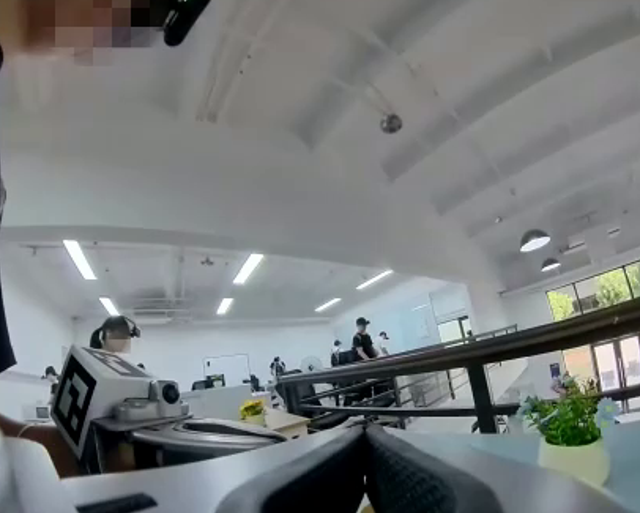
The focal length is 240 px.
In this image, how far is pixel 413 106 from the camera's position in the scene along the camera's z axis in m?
2.667

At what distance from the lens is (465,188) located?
12.887 feet

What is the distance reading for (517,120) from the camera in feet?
8.503

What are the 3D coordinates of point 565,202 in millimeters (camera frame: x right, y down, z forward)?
(5105, -1506, 3593)

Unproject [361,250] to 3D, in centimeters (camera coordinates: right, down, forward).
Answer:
(49.9, -8.4, 288.8)

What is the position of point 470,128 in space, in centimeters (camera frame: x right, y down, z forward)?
(197.3, -189.6, 284.6)

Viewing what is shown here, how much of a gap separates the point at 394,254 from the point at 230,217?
2.137 m

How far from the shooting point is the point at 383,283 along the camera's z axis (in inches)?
222.27

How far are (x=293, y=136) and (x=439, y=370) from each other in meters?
3.028

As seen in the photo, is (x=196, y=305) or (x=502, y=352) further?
(x=196, y=305)

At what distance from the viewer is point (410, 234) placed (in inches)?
141.51

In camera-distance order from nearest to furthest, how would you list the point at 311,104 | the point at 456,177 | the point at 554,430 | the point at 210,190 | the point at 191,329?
the point at 554,430 → the point at 210,190 → the point at 311,104 → the point at 456,177 → the point at 191,329

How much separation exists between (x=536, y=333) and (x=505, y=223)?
535.5cm

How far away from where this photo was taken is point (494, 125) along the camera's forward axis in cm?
274.2

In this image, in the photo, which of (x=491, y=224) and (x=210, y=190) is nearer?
(x=210, y=190)

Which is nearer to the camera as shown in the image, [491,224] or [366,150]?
[366,150]

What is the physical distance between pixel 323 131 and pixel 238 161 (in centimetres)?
104.8

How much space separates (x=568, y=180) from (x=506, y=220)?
1.548 metres

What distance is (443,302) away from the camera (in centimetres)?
494.3

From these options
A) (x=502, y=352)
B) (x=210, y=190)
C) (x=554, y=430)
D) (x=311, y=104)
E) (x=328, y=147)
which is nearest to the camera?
(x=554, y=430)

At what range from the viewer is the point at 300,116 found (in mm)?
2716

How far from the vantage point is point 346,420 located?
2.065 m

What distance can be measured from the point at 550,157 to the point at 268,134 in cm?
429.9
